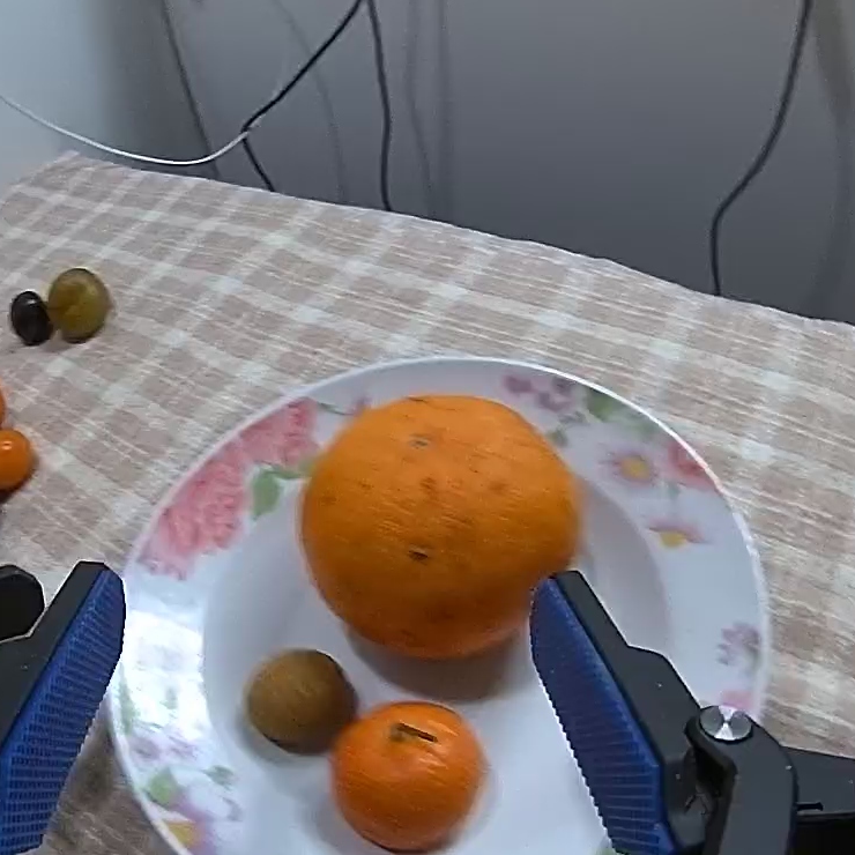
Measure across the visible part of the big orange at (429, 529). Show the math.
Real span ≈ 6.9 cm
Opposite edges: (341, 618), (533, 426)
Span in the image = √((533 − 341)² + (618 − 426)²) = 272 px
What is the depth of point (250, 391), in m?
0.295
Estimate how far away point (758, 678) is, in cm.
14.0
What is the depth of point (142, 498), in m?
0.266
